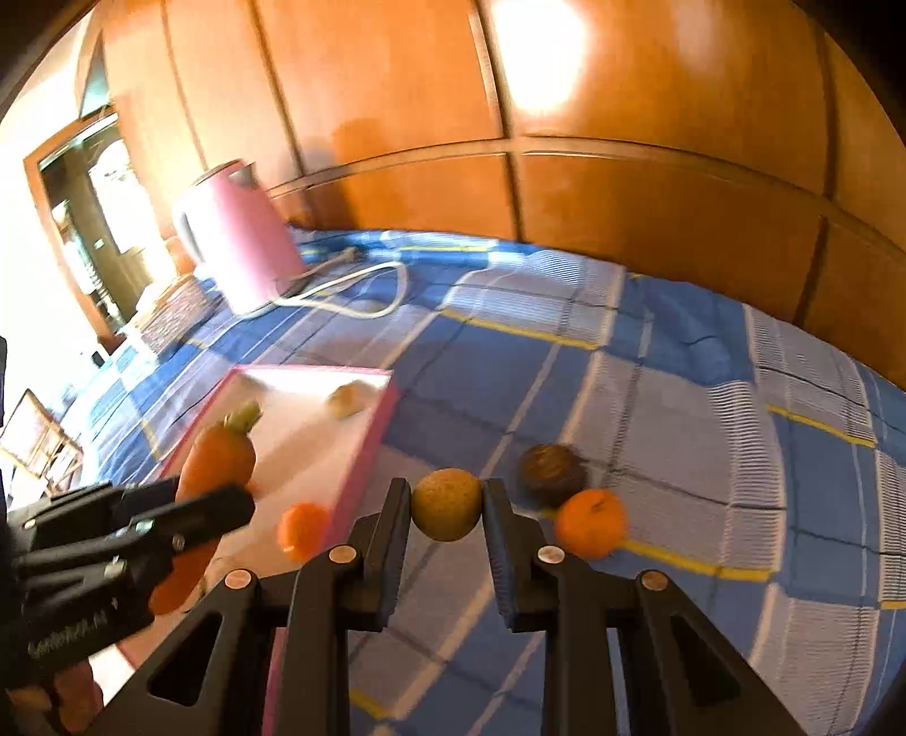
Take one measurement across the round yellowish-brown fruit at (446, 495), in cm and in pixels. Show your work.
Actual size: about 2.6 cm
Edge pixels: (446, 468), (446, 542)
Apparent size = 542 - 468 = 74 px
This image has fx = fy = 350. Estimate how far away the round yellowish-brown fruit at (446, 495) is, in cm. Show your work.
Distance = focal length * actual size / apparent size = 350 * 2.6 / 74 = 12.3 cm
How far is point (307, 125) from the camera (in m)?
0.410
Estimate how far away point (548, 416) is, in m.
0.251
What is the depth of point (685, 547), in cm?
15.9
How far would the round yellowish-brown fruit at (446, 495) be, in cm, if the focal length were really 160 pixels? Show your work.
Distance = focal length * actual size / apparent size = 160 * 2.6 / 74 = 5.6 cm
